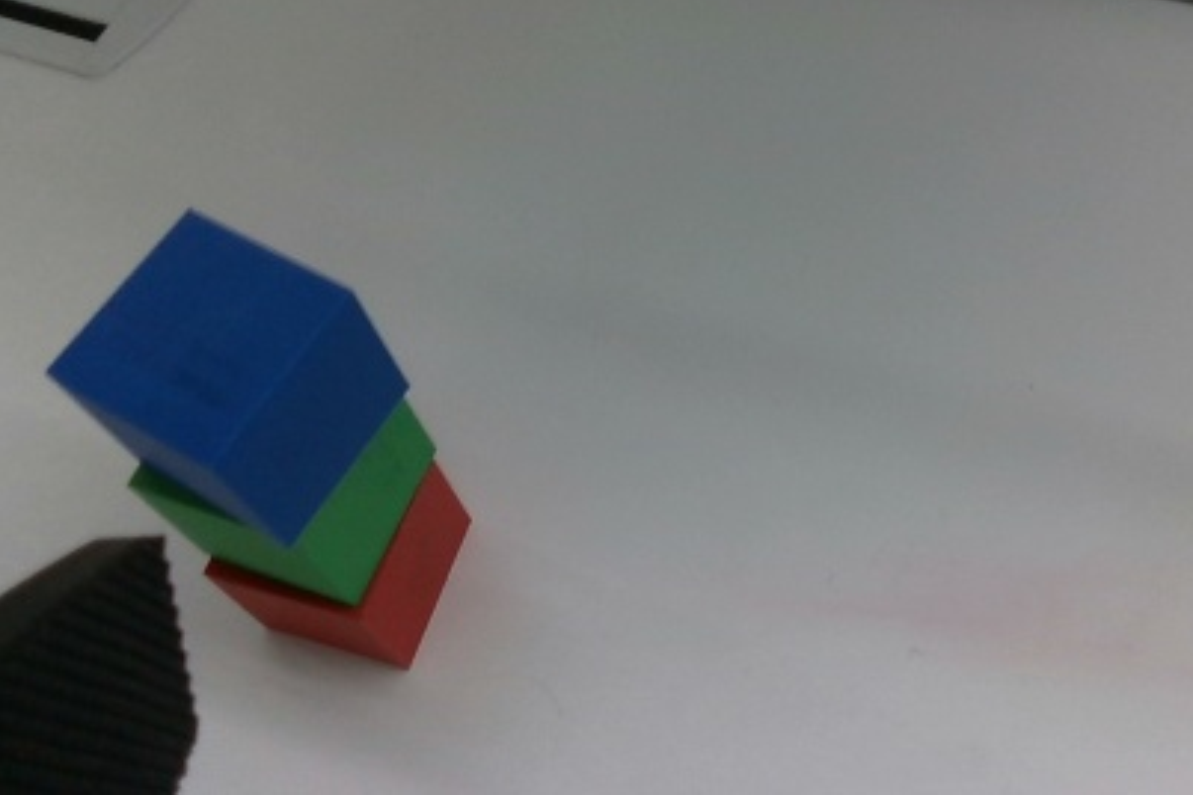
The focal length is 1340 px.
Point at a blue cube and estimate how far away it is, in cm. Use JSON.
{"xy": [229, 366], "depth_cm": 30.5}
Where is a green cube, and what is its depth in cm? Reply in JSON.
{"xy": [327, 562], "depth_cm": 34.7}
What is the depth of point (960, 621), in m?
0.407
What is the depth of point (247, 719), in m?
0.411
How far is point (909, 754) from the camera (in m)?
0.388
